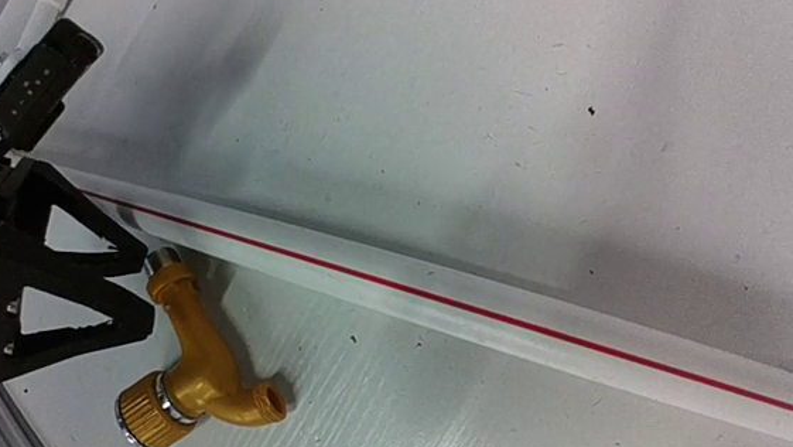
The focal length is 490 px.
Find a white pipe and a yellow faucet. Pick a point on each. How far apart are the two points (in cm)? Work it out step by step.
White pipe: at (592, 345), depth ≈ 17.2 cm
Yellow faucet: at (160, 409), depth ≈ 22.6 cm
Offset in the image plane ≈ 19.2 cm
Depth offset = 22.6 − 17.2 = 5.4 cm
Straight-line distance = √(offset in the image plane² + depth offset²) = √(19.2² + 5.4²) = 19.9 cm
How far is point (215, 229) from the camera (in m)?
0.231
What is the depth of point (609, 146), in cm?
17.9
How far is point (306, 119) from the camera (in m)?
0.243
